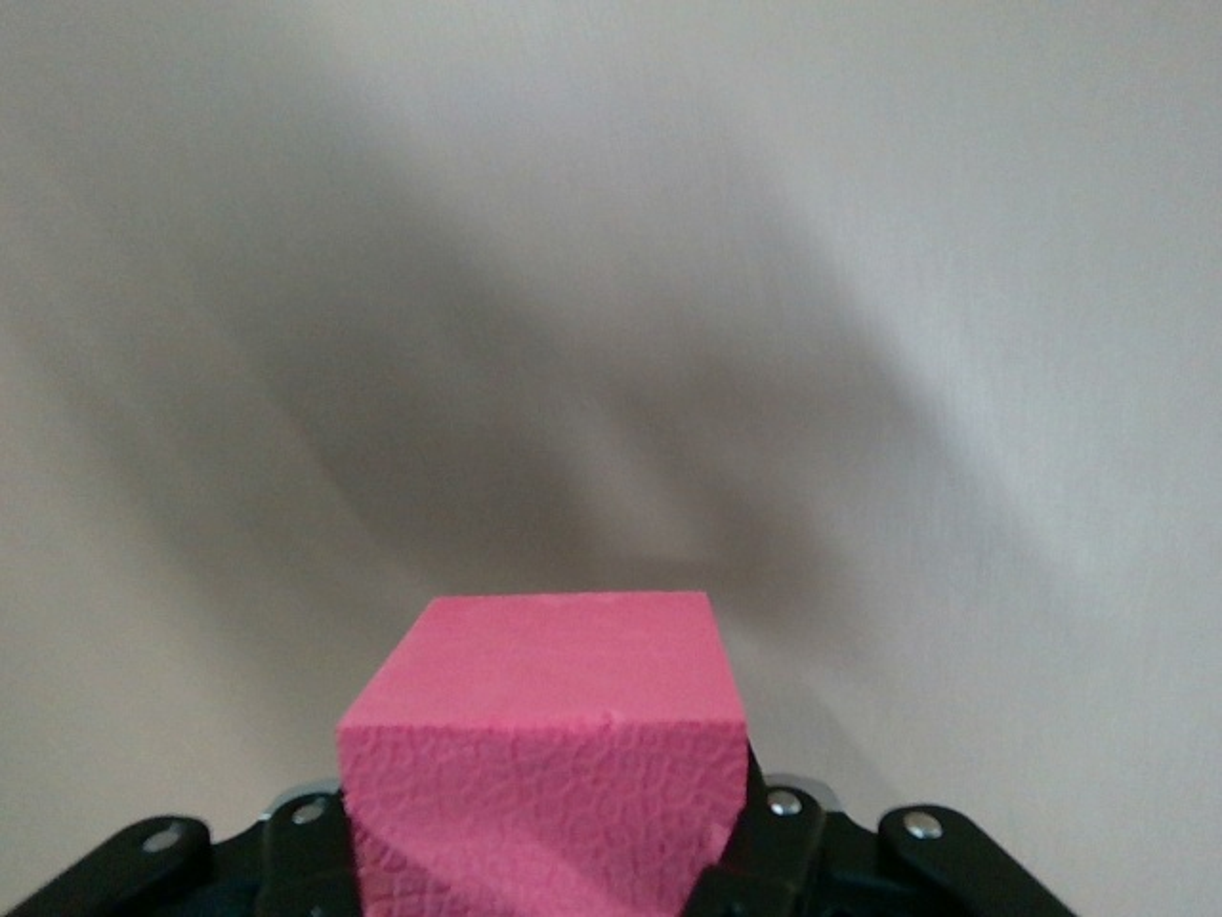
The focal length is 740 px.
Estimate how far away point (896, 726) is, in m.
0.205
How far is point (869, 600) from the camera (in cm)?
20.2
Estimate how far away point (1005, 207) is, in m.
0.182
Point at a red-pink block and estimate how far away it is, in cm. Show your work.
Position in the image: (545, 746)
Edges: (338, 754), (747, 754)
Apparent size = 747 - 338 = 409 px
True size ~ 5.9 cm
Distance = focal length * true size / apparent size = 740 * 5.9 / 409 = 10.7 cm
